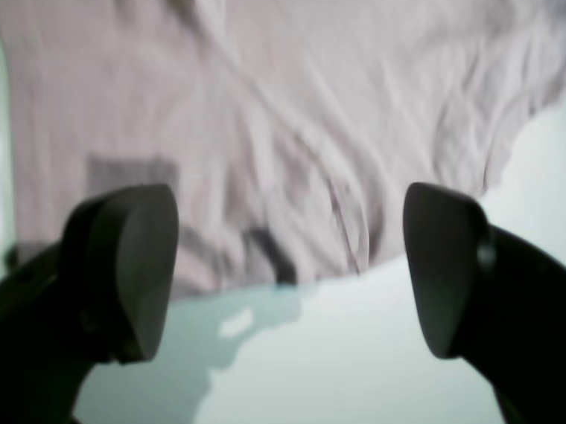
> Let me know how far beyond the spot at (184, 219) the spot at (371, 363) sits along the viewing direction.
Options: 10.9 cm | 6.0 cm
10.9 cm
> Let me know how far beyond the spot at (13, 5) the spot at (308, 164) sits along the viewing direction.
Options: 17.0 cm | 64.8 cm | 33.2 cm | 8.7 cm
8.7 cm
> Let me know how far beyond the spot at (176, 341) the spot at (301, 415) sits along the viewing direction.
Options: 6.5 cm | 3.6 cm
6.5 cm
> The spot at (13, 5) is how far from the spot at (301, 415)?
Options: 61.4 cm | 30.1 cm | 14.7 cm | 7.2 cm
30.1 cm
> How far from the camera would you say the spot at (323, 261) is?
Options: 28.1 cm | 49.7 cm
28.1 cm
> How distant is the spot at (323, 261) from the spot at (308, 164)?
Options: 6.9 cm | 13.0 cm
6.9 cm
